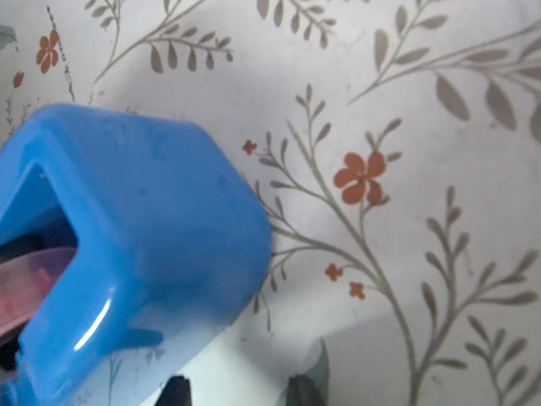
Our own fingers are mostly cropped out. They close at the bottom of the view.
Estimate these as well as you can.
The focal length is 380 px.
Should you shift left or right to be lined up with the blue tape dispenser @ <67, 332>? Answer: left
